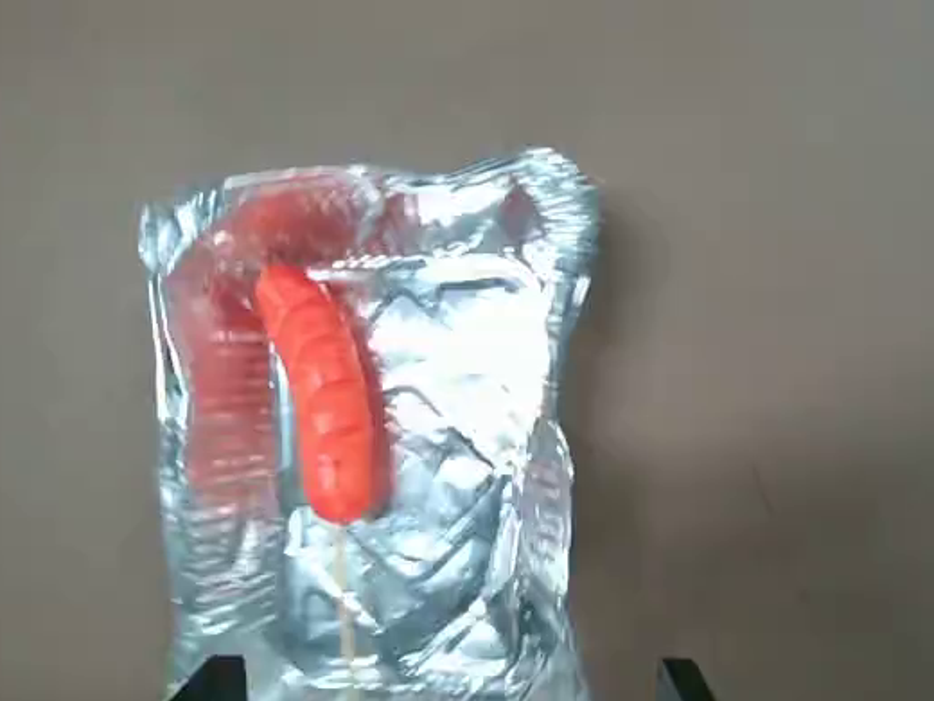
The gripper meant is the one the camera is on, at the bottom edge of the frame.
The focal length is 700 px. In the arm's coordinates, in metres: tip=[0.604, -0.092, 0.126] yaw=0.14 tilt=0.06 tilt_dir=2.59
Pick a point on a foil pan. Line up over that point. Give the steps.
Foil pan: pixel (457, 538)
Spot straight below the gripper: (489, 551)
Offset right in the image ~ -0.013 m
Offset up in the image ~ 0.004 m
Image right, in the arm's axes = (cos(yaw), sin(yaw)) = (cos(0.14), sin(0.14)) = (0.990, 0.140)
Image up, in the arm's axes = (-sin(yaw), cos(yaw)) = (-0.140, 0.990)
Move = offset right * image right + offset up * image up = -0.013 * (0.990, 0.140) + 0.004 * (-0.140, 0.990) = (-0.013, 0.002) m
Goal = tip + move = (0.604, -0.092) + (-0.013, 0.002) = (0.591, -0.090) m
Length of the move = sqrt((-0.013)**2 + 0.002**2) = 0.013 m
Lined up before moving (within 0.02 m)? 0.013 < 0.02, so yes
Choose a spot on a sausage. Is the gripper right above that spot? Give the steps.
Sausage: pixel (331, 398)
Spot straight below the gripper: (489, 551)
Offset right in the image ~ -0.060 m
Offset up in the image ~ 0.057 m
Image right, in the arm's axes = (cos(yaw), sin(yaw)) = (cos(0.14), sin(0.14)) = (0.990, 0.140)
Image up, in the arm's axes = (-sin(yaw), cos(yaw)) = (-0.140, 0.990)
Move = offset right * image right + offset up * image up = -0.060 * (0.990, 0.140) + 0.057 * (-0.140, 0.990) = (-0.067, 0.048) m
Goal = tip + move = (0.604, -0.092) + (-0.067, 0.048) = (0.537, -0.044) m
Length of the move = sqrt((-0.067)**2 + 0.048**2) = 0.082 m
Lined up (within 0.02 m)? 0.082 >= 0.02, so no
